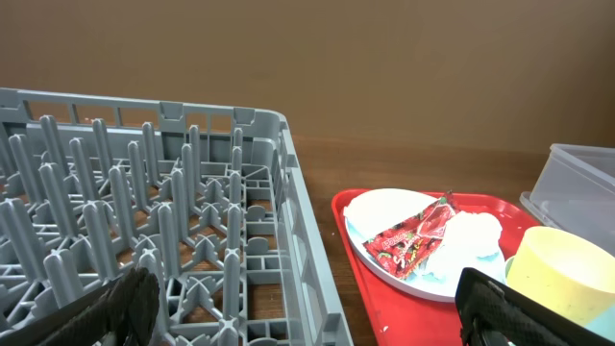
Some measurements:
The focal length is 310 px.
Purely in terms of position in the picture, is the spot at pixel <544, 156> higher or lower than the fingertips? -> In the picture, the spot at pixel <544, 156> appears higher than the fingertips.
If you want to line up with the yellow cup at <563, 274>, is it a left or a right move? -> Right, as far as I can tell.
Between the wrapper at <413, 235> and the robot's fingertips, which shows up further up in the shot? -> In the shot, the wrapper at <413, 235> appears further up.
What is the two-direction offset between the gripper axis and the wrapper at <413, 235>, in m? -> In gripper coordinates, pointing the fingers straight at the wrapper at <413, 235> calls for a shift of 0.118 metres right and 0.142 metres down.
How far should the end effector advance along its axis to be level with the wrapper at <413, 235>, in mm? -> That'd be 210 millimetres.
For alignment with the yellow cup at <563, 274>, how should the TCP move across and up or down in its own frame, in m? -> Move the gripper 0.201 metres right and 0.105 metres down.
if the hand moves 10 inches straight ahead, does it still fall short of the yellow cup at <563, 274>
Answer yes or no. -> no
